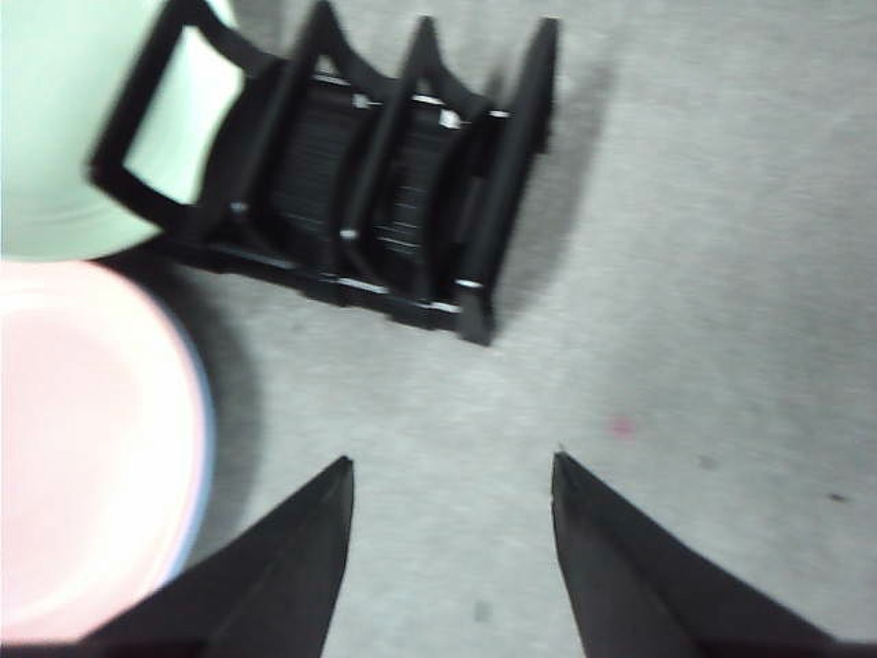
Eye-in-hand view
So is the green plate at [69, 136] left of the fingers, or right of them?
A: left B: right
A
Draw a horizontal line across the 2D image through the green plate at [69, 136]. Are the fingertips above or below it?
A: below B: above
A
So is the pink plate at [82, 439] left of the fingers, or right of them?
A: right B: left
B
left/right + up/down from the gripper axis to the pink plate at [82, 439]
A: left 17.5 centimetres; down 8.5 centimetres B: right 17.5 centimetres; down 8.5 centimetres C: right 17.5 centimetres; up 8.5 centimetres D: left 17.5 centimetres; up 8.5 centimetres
A
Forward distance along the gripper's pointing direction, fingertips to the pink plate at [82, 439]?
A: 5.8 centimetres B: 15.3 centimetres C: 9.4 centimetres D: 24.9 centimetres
B
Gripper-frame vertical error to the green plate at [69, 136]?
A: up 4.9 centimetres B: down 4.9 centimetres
A
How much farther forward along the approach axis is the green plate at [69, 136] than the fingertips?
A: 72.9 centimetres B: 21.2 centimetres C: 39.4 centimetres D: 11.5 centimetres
B
